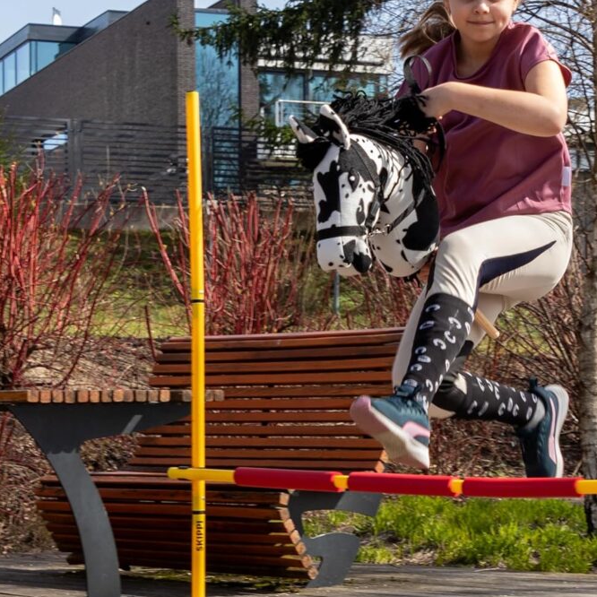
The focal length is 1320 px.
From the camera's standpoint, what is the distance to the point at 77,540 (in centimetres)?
669

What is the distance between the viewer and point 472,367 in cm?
1032

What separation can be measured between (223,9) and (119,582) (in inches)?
1143

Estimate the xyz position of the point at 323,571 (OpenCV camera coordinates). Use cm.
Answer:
(12, 130, 628)

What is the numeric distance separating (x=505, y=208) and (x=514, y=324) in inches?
281

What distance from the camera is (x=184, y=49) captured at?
3583 cm

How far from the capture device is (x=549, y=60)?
124 inches

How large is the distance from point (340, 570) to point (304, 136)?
3874 mm

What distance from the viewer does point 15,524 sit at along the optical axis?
8.66 m

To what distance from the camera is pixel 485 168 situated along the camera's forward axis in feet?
10.6

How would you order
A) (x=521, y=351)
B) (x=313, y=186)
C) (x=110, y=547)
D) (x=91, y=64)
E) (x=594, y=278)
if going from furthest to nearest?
(x=91, y=64)
(x=521, y=351)
(x=594, y=278)
(x=110, y=547)
(x=313, y=186)

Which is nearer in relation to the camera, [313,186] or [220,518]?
[313,186]

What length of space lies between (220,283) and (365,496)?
13.5 ft

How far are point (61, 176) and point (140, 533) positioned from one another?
16.0 feet

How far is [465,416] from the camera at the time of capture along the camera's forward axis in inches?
122

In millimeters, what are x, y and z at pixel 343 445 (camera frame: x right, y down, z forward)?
(216, 705, 6304)

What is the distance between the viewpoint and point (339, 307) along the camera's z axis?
12.5 meters

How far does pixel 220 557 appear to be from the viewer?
6261mm

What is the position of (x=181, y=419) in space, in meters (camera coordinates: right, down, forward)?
(-0.55, 0.57, 6.23)

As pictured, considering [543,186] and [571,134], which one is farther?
[571,134]

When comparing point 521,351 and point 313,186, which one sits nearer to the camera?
point 313,186

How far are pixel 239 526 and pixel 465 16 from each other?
11.2 feet

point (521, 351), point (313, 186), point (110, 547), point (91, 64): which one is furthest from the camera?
point (91, 64)
